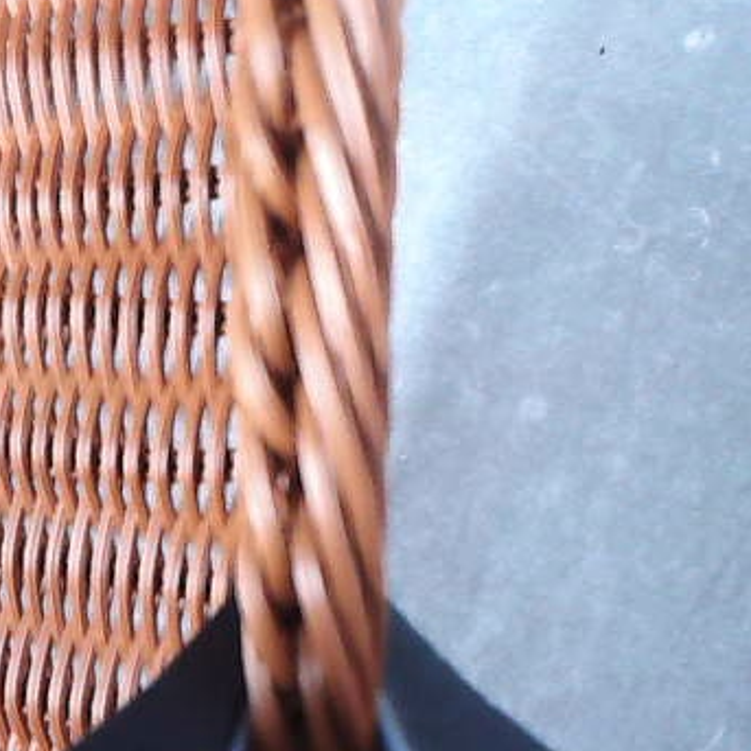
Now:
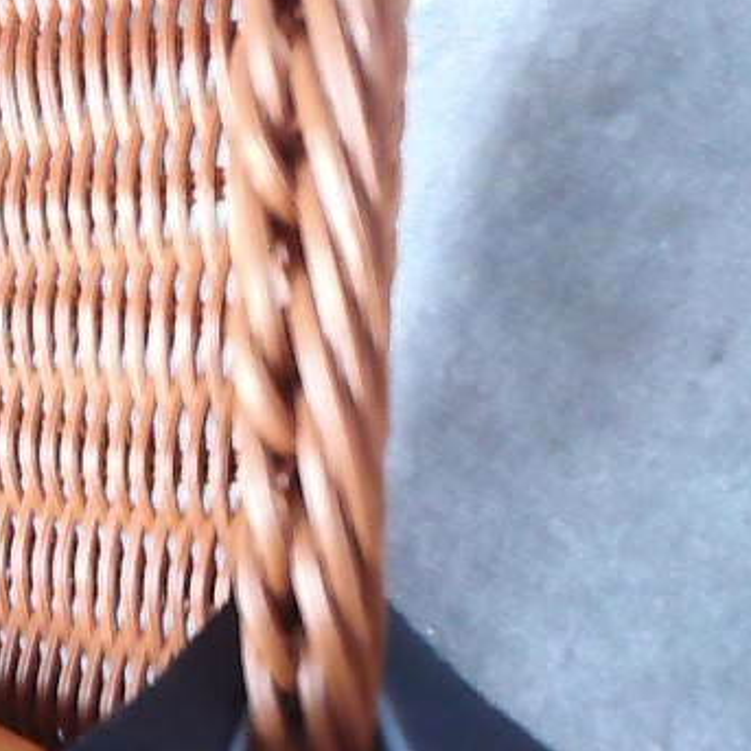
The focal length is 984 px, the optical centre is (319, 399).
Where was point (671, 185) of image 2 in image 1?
hidden
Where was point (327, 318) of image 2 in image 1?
moved
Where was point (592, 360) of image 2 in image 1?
hidden
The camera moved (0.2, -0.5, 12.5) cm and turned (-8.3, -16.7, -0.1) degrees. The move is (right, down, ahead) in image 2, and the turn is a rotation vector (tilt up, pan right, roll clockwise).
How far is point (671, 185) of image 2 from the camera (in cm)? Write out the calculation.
Same point in image 1: hidden, so can't triangulate
Depth by eye: about 28.8 cm
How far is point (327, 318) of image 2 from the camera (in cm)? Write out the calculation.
Same point in image 1: it moved, so can't triangulate
Depth by eye: about 9.1 cm
